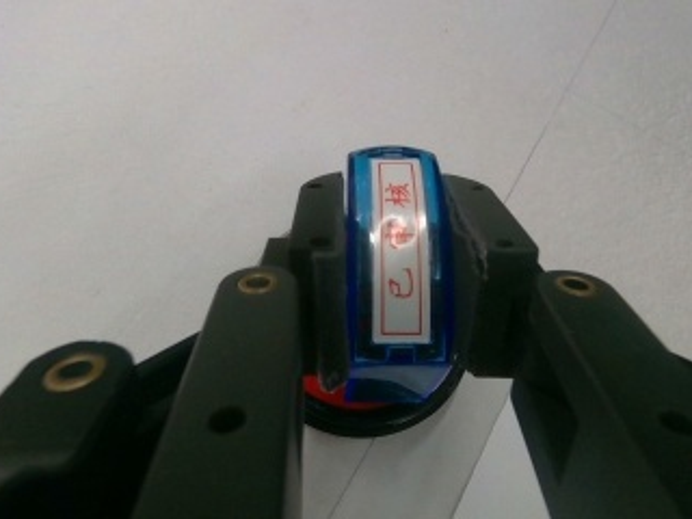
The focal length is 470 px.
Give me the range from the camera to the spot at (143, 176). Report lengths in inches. The depth is 6.4 inches.
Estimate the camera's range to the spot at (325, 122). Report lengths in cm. It's about 18.1 centimetres away.
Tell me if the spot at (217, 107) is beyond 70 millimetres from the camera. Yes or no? Yes
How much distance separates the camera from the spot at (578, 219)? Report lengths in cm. 17.6 centimetres.
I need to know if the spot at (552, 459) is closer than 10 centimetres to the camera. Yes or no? Yes
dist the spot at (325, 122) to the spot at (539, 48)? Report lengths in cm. 11.1 centimetres
